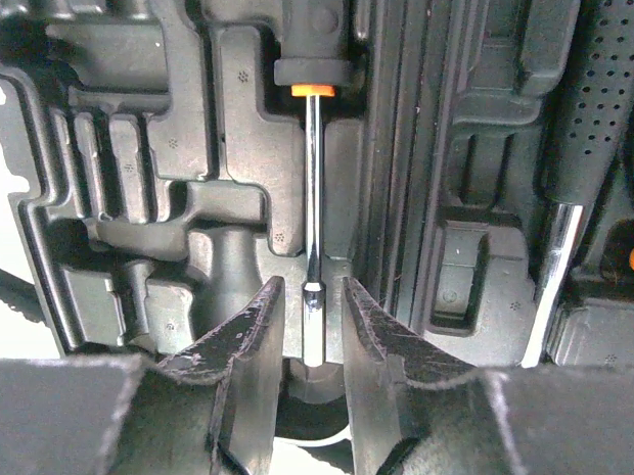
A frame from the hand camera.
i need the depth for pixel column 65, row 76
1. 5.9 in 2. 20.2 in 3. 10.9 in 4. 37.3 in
1
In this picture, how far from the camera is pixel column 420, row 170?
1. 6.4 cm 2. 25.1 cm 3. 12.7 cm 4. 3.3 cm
3
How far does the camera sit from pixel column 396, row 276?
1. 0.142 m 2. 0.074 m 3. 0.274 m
1
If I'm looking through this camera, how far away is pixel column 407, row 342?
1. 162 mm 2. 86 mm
2
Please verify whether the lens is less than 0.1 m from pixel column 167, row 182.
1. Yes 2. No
2
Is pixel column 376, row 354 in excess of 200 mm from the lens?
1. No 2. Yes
1
